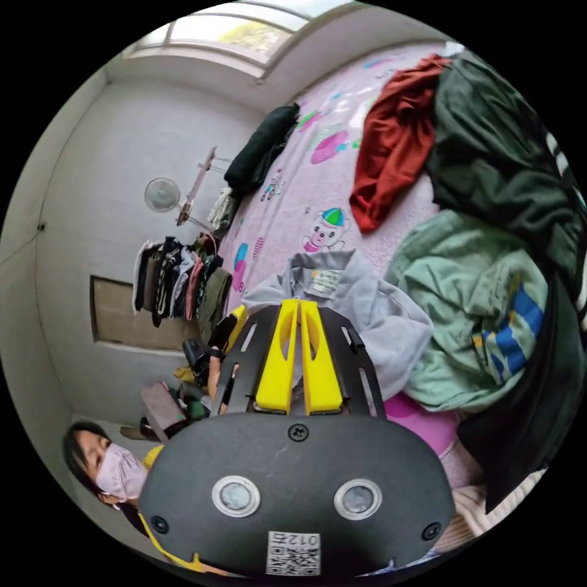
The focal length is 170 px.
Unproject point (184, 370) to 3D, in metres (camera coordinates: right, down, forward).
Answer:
(-1.436, 0.921, 1.824)

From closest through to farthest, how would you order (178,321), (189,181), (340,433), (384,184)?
(340,433) < (384,184) < (189,181) < (178,321)

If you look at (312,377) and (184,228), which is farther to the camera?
(184,228)

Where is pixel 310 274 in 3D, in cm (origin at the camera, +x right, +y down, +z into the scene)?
(2.6, -4.2, 29.3)

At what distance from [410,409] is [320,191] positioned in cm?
42.8

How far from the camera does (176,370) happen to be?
1828 mm

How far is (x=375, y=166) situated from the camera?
0.663 ft

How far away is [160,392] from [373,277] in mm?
2520

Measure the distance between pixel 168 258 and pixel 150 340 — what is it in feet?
5.45

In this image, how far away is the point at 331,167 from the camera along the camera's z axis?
0.33 metres

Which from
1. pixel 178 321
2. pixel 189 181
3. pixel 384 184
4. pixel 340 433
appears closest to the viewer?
pixel 340 433

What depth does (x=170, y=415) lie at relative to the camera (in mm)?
1395

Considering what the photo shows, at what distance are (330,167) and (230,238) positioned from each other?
0.74 m

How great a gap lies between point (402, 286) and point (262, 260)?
39.4 centimetres

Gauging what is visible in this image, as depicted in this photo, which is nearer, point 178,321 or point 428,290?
point 428,290

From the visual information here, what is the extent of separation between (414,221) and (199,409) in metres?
2.79

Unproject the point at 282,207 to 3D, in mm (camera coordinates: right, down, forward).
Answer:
(-41, -273, 471)

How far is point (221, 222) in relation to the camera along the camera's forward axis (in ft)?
3.34

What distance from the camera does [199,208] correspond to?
1.41 m

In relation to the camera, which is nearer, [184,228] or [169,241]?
[169,241]

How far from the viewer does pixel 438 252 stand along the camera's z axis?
5.60 inches

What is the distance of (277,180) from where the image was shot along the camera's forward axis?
56.7cm

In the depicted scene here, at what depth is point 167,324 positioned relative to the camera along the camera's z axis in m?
1.74
